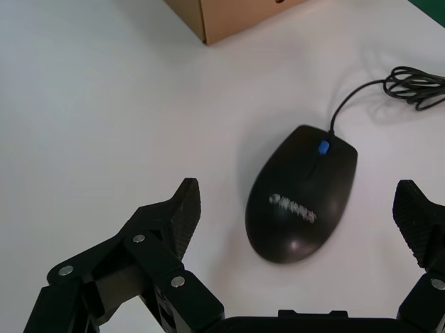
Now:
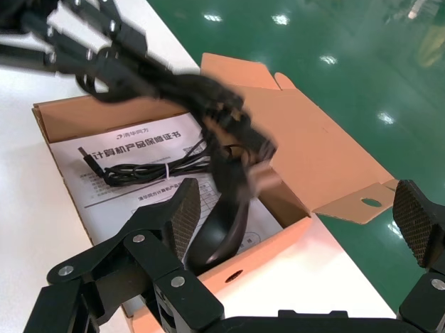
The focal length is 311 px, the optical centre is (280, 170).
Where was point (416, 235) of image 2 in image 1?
on the gripper
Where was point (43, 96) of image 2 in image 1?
out of view
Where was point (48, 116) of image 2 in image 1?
out of view
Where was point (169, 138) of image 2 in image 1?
out of view
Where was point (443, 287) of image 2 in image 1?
on the gripper
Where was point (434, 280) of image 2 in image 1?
on the gripper
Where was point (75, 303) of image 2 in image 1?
on the gripper
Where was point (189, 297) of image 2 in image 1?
on the gripper
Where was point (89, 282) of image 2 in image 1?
on the gripper
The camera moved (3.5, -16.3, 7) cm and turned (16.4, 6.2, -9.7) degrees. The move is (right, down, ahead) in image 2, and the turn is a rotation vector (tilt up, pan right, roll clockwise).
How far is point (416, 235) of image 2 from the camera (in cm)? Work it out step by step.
Same point in image 1: it moves with the camera, so can't triangulate
Estimated depth ≈ 12.8 cm
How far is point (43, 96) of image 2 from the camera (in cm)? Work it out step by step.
Same point in image 1: out of view, so can't triangulate
Estimated depth ≈ 38.5 cm
